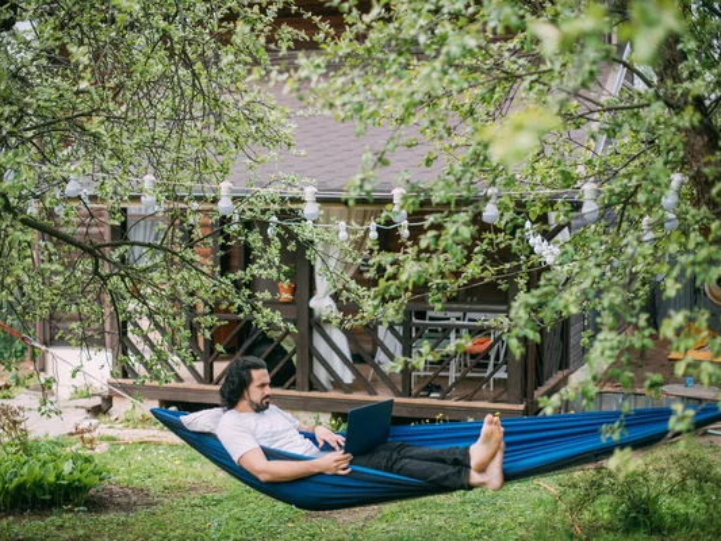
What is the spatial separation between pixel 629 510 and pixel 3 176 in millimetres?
3424

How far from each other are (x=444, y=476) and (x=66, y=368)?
290 inches

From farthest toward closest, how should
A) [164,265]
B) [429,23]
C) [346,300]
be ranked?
[346,300] → [164,265] → [429,23]

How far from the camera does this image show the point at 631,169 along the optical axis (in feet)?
11.8

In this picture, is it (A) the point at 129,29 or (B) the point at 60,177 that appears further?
(A) the point at 129,29

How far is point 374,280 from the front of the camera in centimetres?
966

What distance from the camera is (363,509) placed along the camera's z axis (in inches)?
213

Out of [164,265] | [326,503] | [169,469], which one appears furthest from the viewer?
[169,469]

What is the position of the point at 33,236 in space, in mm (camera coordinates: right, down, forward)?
(-1334, -141, 3634)

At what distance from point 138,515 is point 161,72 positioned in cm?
257

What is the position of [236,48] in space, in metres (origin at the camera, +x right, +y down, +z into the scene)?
(-0.68, -1.22, 4.92)

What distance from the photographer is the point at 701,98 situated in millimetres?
2905

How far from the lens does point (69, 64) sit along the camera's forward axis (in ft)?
16.0

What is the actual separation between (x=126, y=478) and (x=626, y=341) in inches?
189

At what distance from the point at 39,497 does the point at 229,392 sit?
1.87 metres

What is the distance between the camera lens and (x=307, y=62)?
2.53m

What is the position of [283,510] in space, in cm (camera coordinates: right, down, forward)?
(-47, 145, 540)

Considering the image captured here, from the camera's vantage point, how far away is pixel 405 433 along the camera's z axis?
167 inches

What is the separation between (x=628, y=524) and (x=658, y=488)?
0.32 metres

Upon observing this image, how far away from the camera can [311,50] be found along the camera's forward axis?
971cm

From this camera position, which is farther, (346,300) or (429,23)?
(346,300)

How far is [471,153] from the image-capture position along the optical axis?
274 centimetres

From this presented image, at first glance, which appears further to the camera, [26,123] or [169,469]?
[169,469]
